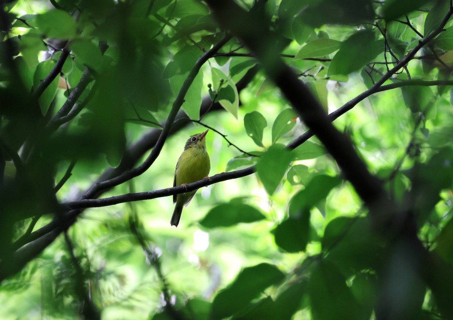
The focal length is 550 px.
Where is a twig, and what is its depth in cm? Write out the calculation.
Position in the image: (224, 137)
Opposite edges: (190, 118), (257, 156)
Size in pixels = √((257 − 190)² + (156 − 118)²) = 77 px
Actual size ≈ 8.0 cm
Depth = focal length × actual size / size in pixels = 550 × 8.0 / 77 = 57.1 cm
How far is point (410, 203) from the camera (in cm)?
33.3
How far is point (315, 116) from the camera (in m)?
0.348
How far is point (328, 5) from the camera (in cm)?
31.6
